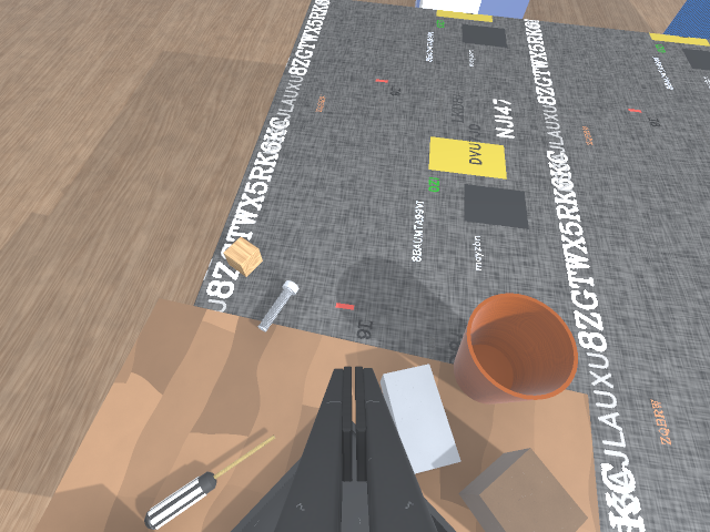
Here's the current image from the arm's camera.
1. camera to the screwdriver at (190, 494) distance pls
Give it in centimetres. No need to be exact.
29 cm
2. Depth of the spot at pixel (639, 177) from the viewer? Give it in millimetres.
499 mm
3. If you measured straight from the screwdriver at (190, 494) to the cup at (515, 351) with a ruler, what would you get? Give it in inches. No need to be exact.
12 in
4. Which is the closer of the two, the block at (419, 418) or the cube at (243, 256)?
the block
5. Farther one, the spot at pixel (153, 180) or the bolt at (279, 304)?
the spot at pixel (153, 180)
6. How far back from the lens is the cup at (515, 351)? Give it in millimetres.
350 mm
